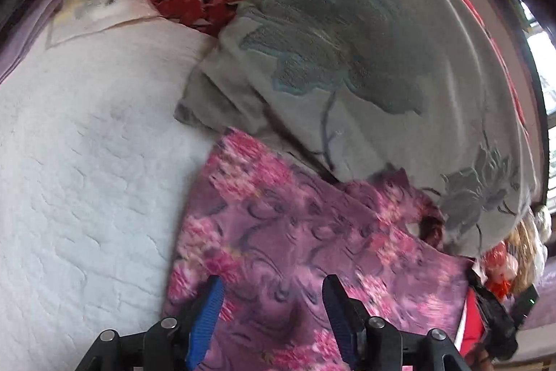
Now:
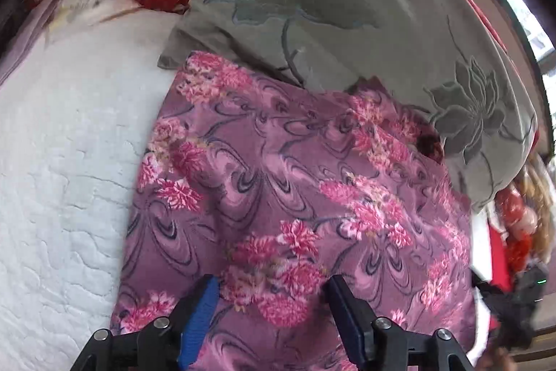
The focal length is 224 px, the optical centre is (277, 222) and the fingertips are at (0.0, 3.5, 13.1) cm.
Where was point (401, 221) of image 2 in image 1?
[390, 314]
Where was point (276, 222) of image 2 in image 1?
[311, 332]
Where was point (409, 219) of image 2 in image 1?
[397, 308]
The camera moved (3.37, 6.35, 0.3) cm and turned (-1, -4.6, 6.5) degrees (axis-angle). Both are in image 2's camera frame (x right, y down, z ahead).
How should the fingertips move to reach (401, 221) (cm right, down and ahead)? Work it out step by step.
In image 1: (390, 314)
Lens distortion: too large to triangulate
Depth by eye ~ 15.9 cm
Right of the camera ~ 9.9 cm
Down from the camera ~ -0.1 cm
Offset = (right, down, depth) - fingertips = (9.9, -0.1, 15.9) - (0.0, 3.5, 13.1) = (9.9, -3.6, 2.8) cm
Is that point where the fingertips would close? no
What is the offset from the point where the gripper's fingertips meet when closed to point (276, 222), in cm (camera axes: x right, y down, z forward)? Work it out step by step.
In image 1: (311, 332)
Lens distortion: too large to triangulate
Depth by eye ~ 11.7 cm
Right of the camera = (x - centre x) * depth / focal length = (276 - 277) * 11.7 / 224 = -0.1 cm
Down from the camera = (y - centre y) * depth / focal length = (222 - 222) * 11.7 / 224 = 0.0 cm
Offset = (right, down, depth) - fingertips = (-0.1, 0.0, 11.7) - (0.0, 3.5, 13.1) = (-0.1, -3.5, -1.4) cm
Is that point where the fingertips would close? no
